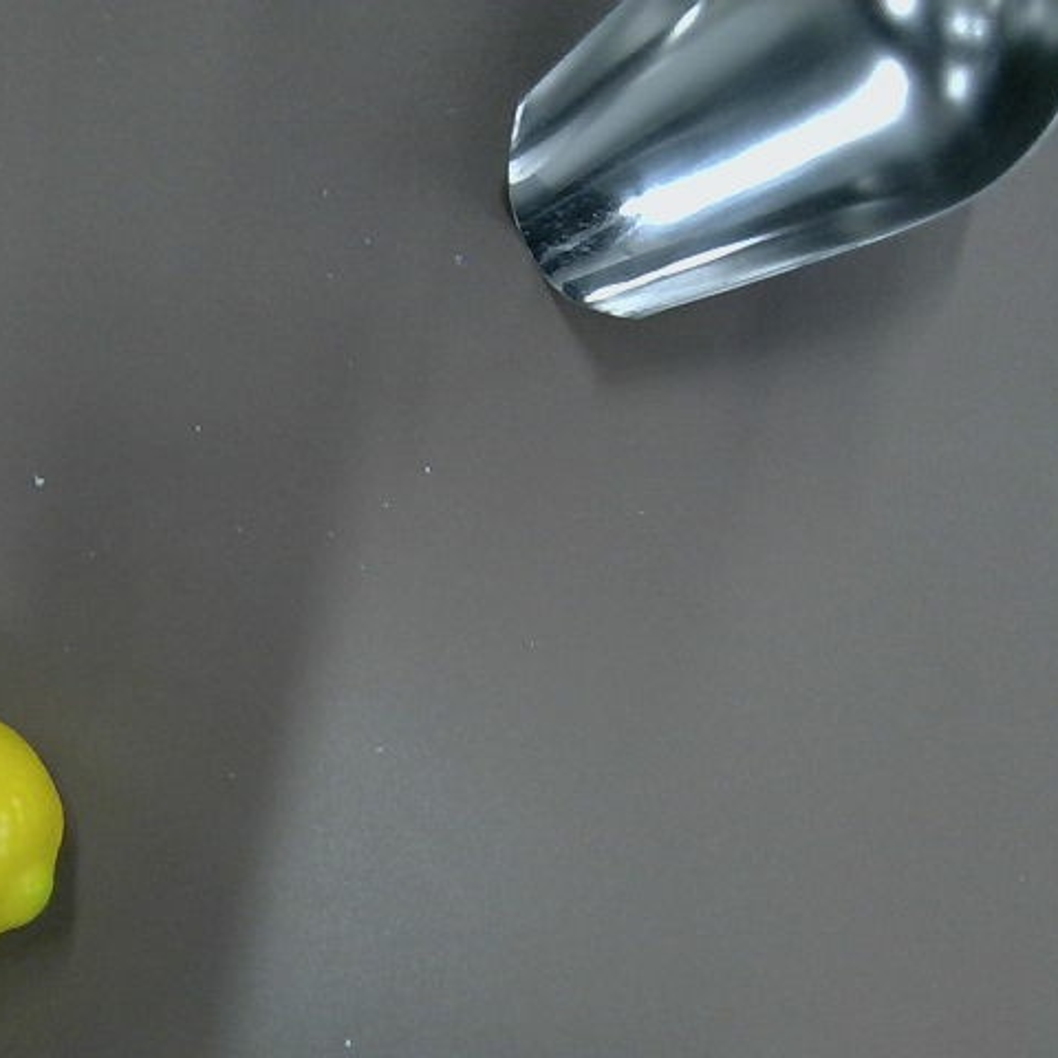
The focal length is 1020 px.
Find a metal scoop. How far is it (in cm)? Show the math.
Pixel: (790, 144)
Endpoints: (508, 159), (1021, 159)
Apparent size = 1021 - 508 = 513 px
Real size ≈ 13.2 cm
Depth = focal length × real size / apparent size = 1020 × 13.2 / 513 = 26.2 cm
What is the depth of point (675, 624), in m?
0.308
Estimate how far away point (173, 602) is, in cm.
31.5
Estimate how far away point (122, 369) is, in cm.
31.1
